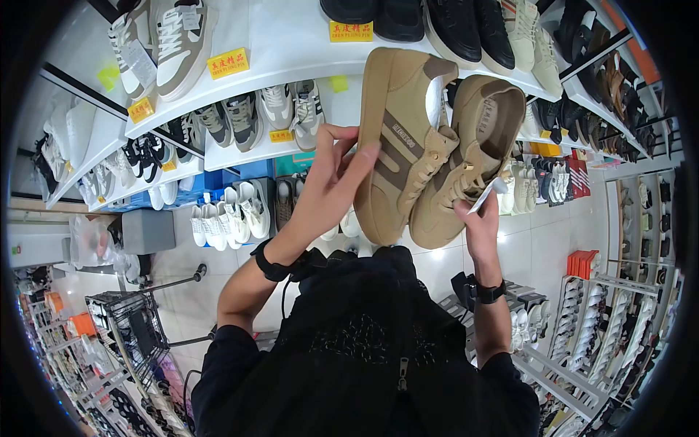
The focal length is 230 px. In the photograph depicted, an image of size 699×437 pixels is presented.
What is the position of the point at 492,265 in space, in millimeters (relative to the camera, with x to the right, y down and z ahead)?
(228, 75, 297)

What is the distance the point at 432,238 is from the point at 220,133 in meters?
0.72

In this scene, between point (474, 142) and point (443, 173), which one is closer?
point (474, 142)

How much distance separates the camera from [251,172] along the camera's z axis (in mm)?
1026

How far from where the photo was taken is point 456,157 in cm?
23.4

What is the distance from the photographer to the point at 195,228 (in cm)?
111.8

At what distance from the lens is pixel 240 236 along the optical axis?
94.9 cm

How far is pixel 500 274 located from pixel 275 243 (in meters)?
0.35

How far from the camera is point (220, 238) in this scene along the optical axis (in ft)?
3.46

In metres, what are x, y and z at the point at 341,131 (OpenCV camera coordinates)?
(-0.009, -0.098, 0.241)

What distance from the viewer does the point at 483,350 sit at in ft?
1.08

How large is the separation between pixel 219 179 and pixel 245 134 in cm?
73.9

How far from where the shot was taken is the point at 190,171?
0.71m

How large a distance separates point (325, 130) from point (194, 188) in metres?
1.14

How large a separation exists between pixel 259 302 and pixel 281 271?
0.293ft

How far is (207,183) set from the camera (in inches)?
41.10

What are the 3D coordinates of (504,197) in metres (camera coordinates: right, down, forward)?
(0.834, -0.106, 0.992)

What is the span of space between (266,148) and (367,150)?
57.3cm

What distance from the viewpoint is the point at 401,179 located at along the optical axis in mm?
250
